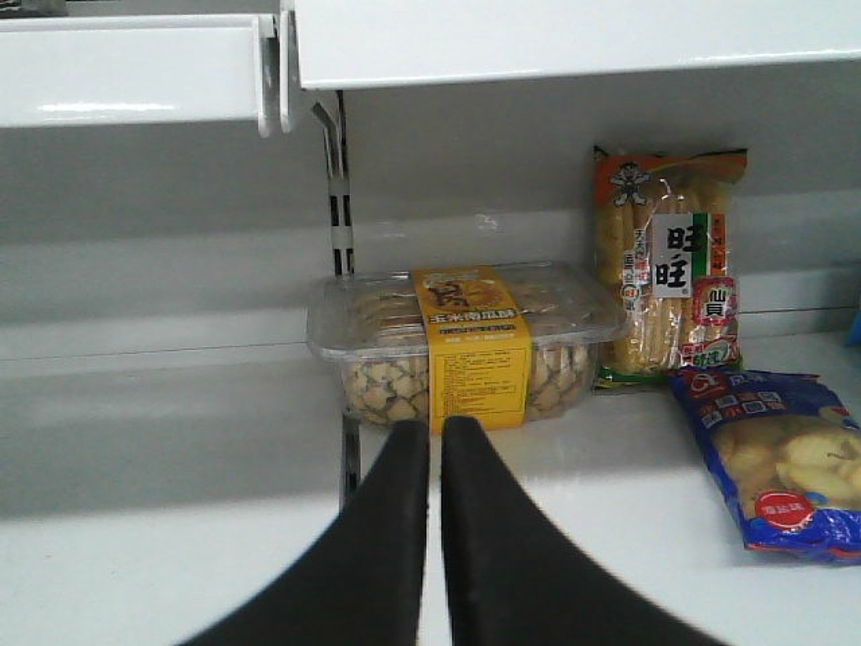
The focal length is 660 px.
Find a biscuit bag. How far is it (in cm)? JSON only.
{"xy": [662, 249], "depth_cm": 55.6}
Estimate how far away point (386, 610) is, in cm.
6.3
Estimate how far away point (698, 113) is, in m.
0.578
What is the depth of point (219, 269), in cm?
59.4
